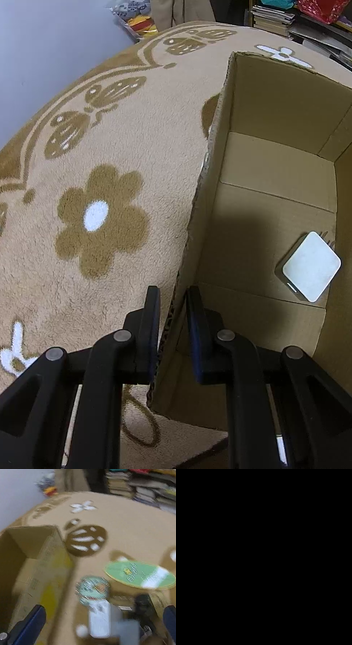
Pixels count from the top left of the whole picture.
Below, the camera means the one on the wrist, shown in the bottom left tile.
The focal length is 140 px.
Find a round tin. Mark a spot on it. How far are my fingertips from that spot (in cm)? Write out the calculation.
Where the fingertips would meet: pixel (105, 604), depth ≈ 12.9 cm
Round tin: pixel (93, 589), depth ≈ 23.5 cm
Ahead = object depth - fingertip depth = 23.5 - 12.9 = 10.6 cm
Right of the fingertips ≈ -2.0 cm
Down from the fingertips ≈ 0.3 cm
Distance = √(ahead² + right² + down²) = √(10.6² + (-2.0)² + 0.3²) = 10.8 cm
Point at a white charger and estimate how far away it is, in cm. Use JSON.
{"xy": [99, 624], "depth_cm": 17.4}
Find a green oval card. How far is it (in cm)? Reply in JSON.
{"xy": [140, 574], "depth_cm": 26.2}
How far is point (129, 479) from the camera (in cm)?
95.3
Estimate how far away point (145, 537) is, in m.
0.326
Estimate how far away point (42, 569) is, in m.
0.186
